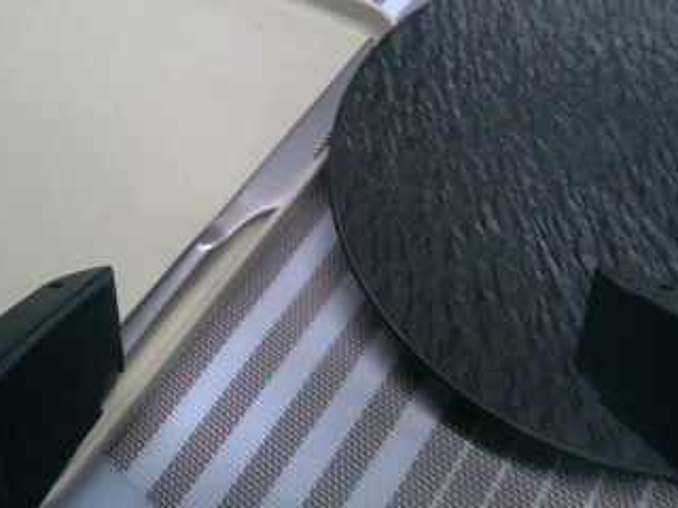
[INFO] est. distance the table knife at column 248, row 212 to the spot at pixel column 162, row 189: 4.3 centimeters.
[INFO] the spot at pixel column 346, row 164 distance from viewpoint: 18.0 centimeters.
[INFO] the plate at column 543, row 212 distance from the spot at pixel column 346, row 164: 7.6 centimeters.
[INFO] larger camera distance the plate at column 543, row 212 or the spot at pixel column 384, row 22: The spot at pixel column 384, row 22.
